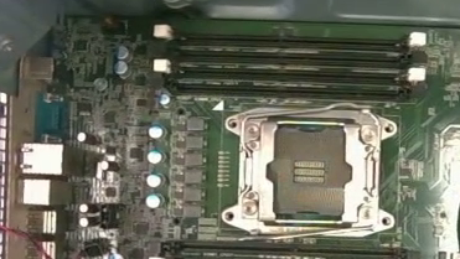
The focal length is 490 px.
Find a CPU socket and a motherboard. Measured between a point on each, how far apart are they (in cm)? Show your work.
CPU socket: at (310, 161), depth ~ 29.5 cm
Motherboard: at (268, 176), depth ~ 29.4 cm
Gap in the image plane ~ 2.7 cm
Depth gap = 29.5 - 29.4 = 0.1 cm
Total distance = sqrt(gap in the image plane**2 + depth gap**2) = sqrt(2.7**2 + 0.1**2) = 2.7 cm
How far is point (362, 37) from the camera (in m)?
0.295
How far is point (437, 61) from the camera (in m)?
0.297
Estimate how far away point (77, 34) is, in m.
0.301
